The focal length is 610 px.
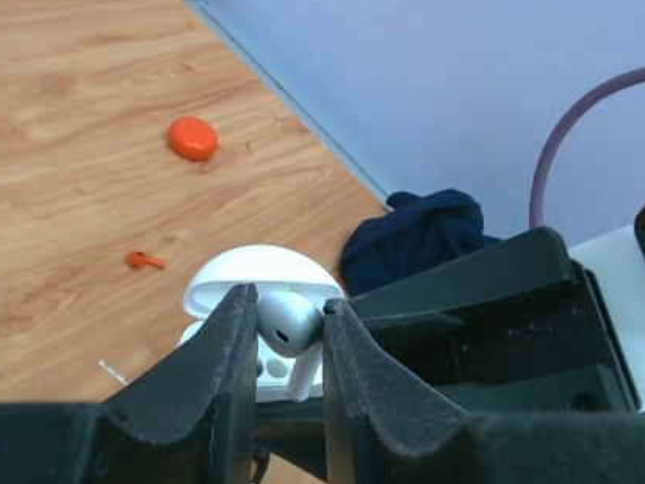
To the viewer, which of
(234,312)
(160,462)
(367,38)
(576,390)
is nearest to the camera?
(160,462)

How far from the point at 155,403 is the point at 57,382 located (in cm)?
35.7

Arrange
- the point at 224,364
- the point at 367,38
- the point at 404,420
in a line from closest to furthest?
the point at 404,420, the point at 224,364, the point at 367,38

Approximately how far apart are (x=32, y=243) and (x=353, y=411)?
432 millimetres

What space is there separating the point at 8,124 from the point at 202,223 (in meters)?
0.18

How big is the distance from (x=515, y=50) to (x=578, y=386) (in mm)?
545

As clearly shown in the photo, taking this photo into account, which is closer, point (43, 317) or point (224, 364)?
point (224, 364)

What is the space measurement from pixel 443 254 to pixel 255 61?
419mm

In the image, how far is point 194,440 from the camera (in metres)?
0.06

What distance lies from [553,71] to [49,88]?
1.647 ft

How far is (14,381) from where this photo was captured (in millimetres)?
383

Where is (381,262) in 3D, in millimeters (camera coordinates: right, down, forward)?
(55, 19, 587)

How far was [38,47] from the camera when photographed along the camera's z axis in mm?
583

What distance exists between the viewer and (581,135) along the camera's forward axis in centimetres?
64.5

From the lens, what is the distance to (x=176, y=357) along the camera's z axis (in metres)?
0.10

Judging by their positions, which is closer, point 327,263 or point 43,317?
point 43,317

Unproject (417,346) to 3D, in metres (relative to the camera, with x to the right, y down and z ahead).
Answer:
(0.034, 0.038, 0.227)

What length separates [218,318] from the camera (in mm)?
125

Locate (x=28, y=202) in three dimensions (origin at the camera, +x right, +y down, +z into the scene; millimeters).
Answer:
(-232, -31, 470)

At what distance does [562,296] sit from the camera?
206 mm

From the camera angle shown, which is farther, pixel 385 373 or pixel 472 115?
pixel 472 115

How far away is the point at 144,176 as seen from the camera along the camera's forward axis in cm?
54.8

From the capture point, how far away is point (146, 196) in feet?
1.75
